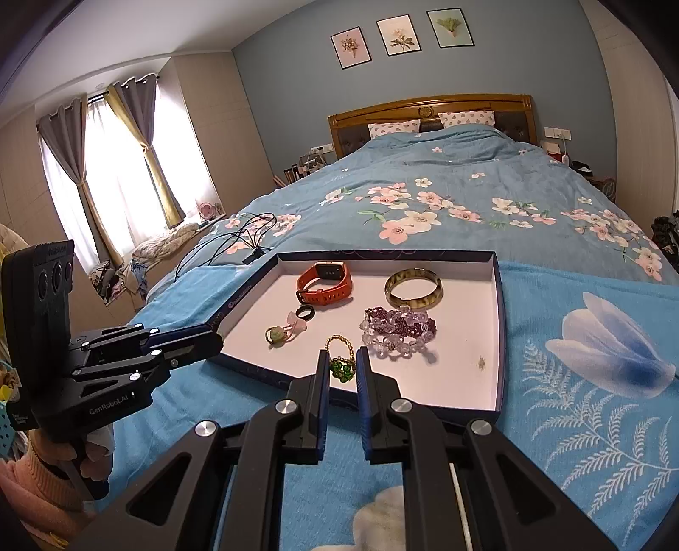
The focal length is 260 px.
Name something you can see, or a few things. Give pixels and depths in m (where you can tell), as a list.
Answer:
- green beaded charm [342,368]: 0.126 m
- curtained window [106,190]

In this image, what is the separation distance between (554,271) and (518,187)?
0.72 meters

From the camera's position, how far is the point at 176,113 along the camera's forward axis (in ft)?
5.66

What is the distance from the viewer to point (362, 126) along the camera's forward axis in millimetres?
1935

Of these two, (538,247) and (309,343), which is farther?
(538,247)

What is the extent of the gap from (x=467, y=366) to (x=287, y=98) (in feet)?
9.46

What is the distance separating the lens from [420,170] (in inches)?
36.69

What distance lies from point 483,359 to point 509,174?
3.362 feet

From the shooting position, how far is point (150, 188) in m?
1.88

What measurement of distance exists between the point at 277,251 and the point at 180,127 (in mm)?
2418

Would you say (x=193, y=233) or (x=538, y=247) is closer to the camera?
(x=538, y=247)

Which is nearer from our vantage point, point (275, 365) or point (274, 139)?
point (275, 365)

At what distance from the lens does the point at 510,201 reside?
648 mm

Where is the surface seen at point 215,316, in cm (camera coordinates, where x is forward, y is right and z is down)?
(28.8, -15.1, 2.8)

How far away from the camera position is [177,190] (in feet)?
6.85

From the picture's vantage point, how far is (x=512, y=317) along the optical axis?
0.20 m

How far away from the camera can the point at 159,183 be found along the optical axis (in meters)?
1.90

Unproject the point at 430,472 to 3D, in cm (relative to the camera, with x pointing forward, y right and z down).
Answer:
(4.8, 2.1, 4.2)
